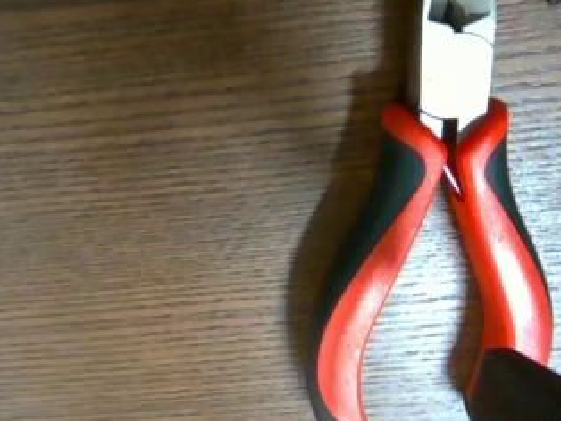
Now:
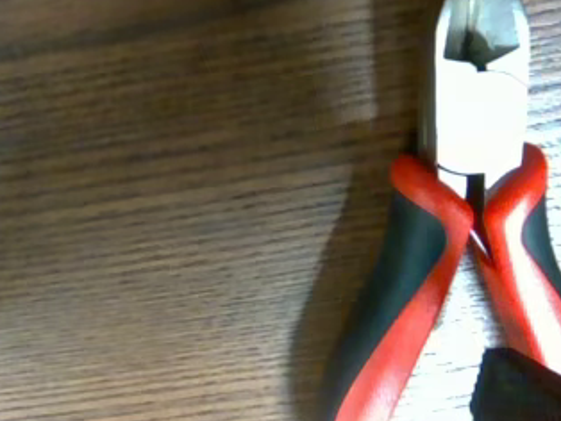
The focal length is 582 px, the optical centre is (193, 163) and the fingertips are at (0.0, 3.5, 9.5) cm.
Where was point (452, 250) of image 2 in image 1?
[429, 184]
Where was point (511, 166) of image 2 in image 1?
[479, 113]
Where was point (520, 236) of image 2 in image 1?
[485, 172]
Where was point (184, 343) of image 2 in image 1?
[201, 262]
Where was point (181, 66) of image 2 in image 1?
[216, 19]
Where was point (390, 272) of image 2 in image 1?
[377, 206]
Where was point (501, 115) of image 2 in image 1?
[472, 72]
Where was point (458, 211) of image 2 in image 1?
[435, 149]
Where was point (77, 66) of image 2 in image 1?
[132, 15]
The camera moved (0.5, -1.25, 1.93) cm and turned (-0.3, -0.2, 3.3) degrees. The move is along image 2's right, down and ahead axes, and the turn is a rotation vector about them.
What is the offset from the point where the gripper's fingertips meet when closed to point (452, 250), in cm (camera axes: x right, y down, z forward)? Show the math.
In image 1: (429, 184)
Lens distortion: small
Corrected for the turn = (429, 184) rotated by (0.3, 0.2, -3.3) degrees = (432, 167)
Shift in y = 167 - 250 = -83 px
Pixels from centre = 167 - 163 = 4 px
Depth = (focal length * move down - pixels from centre * move ahead) / shift = (582 * (-1.25) - 4 * 1.93) / (-83) = (-727.5 - 7.72) / (-83) = -735.22 / (-83) = 8.9 cm
Right of the camera = (x - centre x) * depth / focal length = (452 - 193) * 8.9 / 582 = 4.0 cm
Down from the camera = (y - centre y) * depth / focal length = (250 - 163) * 8.9 / 582 = 1.3 cm
Offset = (right, down, depth) - fingertips = (4.0, 1.3, 8.9) - (0.0, 3.5, 9.5) = (4.0, -2.2, -0.6) cm
Would closing now pinch that exact spot? no
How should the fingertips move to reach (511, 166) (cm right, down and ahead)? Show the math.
In image 1: (479, 113)
Lens distortion: small
Corrected for the turn = (479, 113) rotated by (0.3, 0.2, -3.3) degrees = (478, 93)
Shift in y = 93 - 166 = -73 px
Pixels from centre = 93 - 163 = -70 px
Depth = (focal length * move down - pixels from centre * move ahead) / shift = (582 * (-1.25) - (-70) * 1.93) / (-73) = (-727.5 - (-135.1)) / (-73) = -592.4 / (-73) = 8.1 cm
Right of the camera = (x - centre x) * depth / focal length = (511 - 193) * 8.1 / 582 = 4.4 cm
Down from the camera = (y - centre y) * depth / focal length = (166 - 163) * 8.1 / 582 = 0.0 cm
Offset = (right, down, depth) - fingertips = (4.4, 0.0, 8.1) - (0.0, 3.5, 9.5) = (4.4, -3.5, -1.4) cm
Would closing now pinch that exact spot? no
